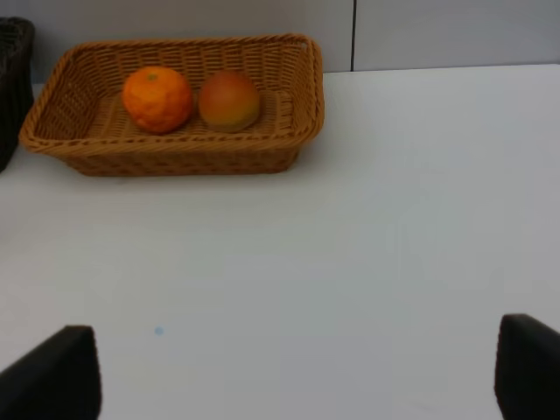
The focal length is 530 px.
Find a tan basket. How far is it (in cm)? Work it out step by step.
Pixel: (176, 157)
Edge pixels: (29, 113), (324, 101)
Span in pixels = sqrt((324 - 29)^2 + (113 - 101)^2) = 295 px
Actual span: about 30.1 cm
Depth = focal length * actual span / span in pixels = 530 * 30.1 / 295 = 54.1 cm
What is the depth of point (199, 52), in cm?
63.1
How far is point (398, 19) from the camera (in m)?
0.631
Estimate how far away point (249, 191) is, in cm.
54.8
